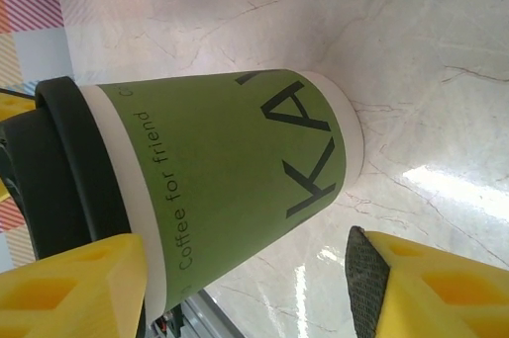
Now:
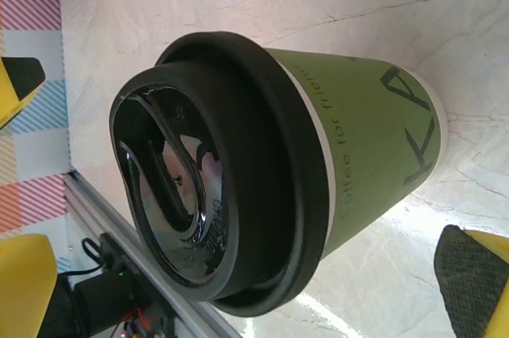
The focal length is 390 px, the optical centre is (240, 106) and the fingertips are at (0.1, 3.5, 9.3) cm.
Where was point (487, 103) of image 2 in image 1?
[386, 91]
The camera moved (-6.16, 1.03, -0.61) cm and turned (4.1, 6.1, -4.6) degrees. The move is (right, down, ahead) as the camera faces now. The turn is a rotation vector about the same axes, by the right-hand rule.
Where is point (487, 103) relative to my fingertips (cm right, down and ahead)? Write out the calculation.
Same point in image 1: (386, 91)
Lens distortion: small
With the camera's turn undone = (386, 91) rotated by (-4.1, -6.1, 4.6) degrees = (340, 129)
Shift in x = 340 - 487 = -147 px
Pixels from centre = 340 - 240 = 100 px
Depth = (focal length * move right - pixels from centre * move ahead) / shift = (390 * (-6.16) - 100 * (-0.61)) / (-147) = (-2402.4 - (-61)) / (-147) = -2341.4 / (-147) = 15.9 cm
Right of the camera = (x - centre x) * depth / focal length = (487 - 240) * 15.9 / 390 = 10.1 cm
Down from the camera = (y - centre y) * depth / focal length = (103 - 106) * 15.9 / 390 = -0.1 cm
From the fingertips = (right, down, depth) - fingertips = (10.1, -0.1, 15.9) - (0.1, 3.5, 9.3) = (10.0, -3.6, 6.6) cm
Between the fingers? no
